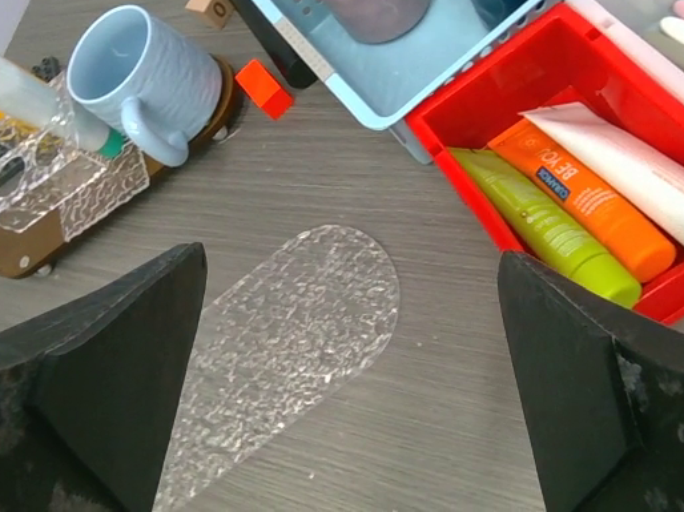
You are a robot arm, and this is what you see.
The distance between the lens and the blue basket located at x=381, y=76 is 0.476 m.
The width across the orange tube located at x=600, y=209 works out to 0.026 m.
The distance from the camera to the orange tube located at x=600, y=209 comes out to 0.318 m.
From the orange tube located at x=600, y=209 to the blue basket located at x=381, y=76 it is 0.223 m.
